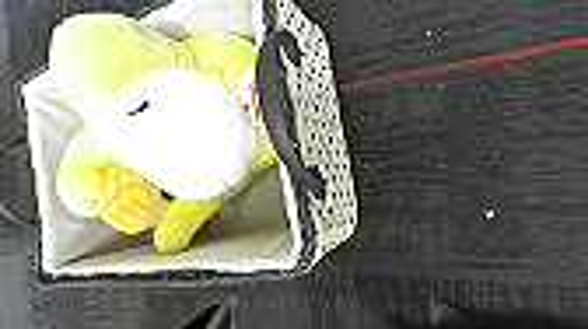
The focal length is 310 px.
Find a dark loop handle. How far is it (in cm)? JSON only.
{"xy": [274, 92], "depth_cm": 20.9}
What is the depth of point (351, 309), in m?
0.40
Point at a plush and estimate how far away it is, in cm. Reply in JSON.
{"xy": [169, 141], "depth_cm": 30.1}
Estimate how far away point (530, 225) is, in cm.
32.3
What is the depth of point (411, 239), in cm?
37.3
